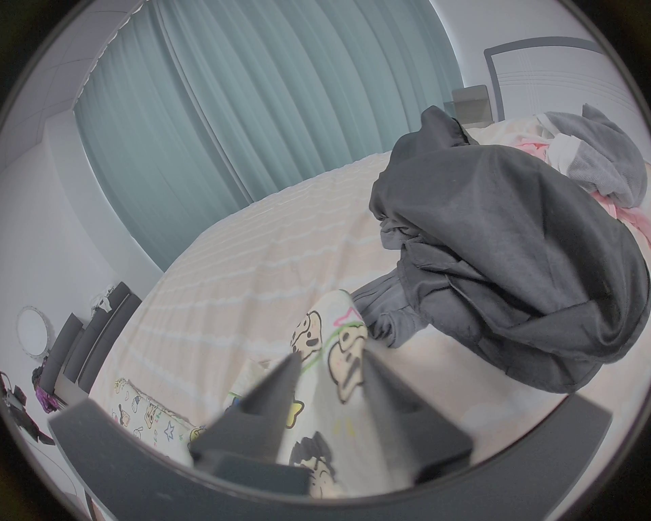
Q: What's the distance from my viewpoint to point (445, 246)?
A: Roughly 5.5 in from the viewpoint.
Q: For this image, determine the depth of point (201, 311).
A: Roughly 11.2 in.
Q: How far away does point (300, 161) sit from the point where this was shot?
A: That's 41.9 in.
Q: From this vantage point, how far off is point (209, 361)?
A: Roughly 7.1 in.
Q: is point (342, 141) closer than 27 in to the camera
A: No.
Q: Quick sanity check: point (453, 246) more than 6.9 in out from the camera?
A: No.
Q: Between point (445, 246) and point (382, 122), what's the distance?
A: They're about 45.8 in apart.
